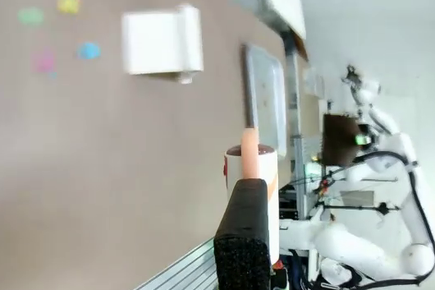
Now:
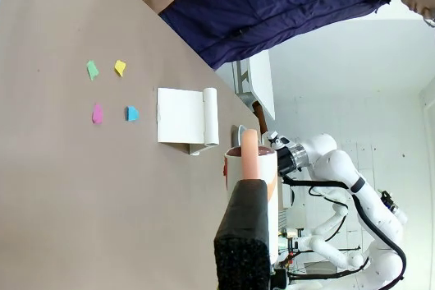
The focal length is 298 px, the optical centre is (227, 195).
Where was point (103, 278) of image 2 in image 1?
[61, 232]
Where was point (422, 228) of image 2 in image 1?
out of view
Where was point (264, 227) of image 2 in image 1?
on the gripper
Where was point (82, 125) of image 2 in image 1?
[24, 75]
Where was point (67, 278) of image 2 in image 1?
[18, 236]
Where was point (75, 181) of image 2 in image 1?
[18, 136]
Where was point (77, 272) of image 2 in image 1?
[29, 229]
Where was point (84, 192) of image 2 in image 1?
[32, 145]
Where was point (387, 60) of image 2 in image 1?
out of view
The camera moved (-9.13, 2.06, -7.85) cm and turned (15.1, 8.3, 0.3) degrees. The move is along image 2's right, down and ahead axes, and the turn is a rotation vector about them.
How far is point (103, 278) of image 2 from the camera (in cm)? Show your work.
Same point in image 1: (61, 232)
Lens distortion: too large to triangulate
Depth by eye ≈ 35.5 cm
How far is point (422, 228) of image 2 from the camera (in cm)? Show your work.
Same point in image 1: out of view, so can't triangulate
Depth by eye ≈ 340.3 cm
